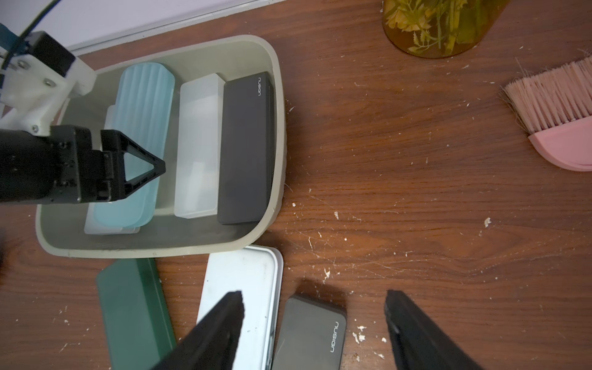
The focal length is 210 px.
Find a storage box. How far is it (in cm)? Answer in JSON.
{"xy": [279, 96], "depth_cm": 24.6}
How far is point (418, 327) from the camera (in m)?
0.067
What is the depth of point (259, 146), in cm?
27.3
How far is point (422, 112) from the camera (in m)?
0.275
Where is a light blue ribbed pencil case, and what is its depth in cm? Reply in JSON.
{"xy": [141, 105], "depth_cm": 29.3}
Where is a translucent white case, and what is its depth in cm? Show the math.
Position in the image: (197, 146)
Opposite edges: (195, 217), (202, 76)
Apparent span = √((202 - 195)² + (217 - 76)²) = 141 px
True span ≈ 20.5 cm
Distance = focal length · true span / apparent span = 210 · 20.5 / 141 = 30.5 cm
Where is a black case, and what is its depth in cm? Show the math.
Position in the image: (246, 146)
Opposite edges: (244, 223), (251, 75)
Apparent span = √((251 - 244)² + (223 - 75)²) = 148 px
True span ≈ 20.0 cm
Distance = focal length · true span / apparent span = 210 · 20.0 / 148 = 28.4 cm
